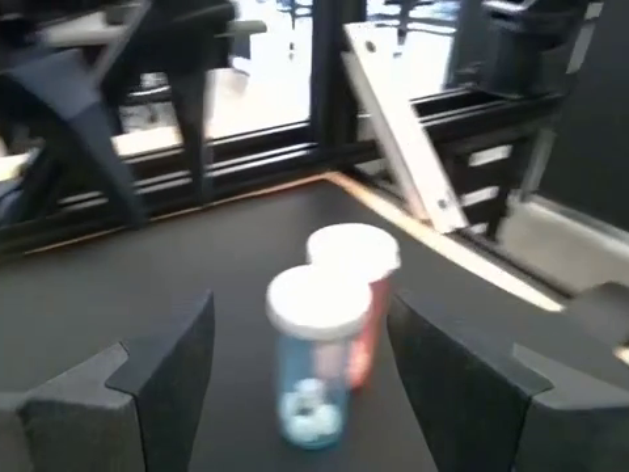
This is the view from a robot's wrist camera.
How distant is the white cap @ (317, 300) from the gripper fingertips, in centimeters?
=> 1.2
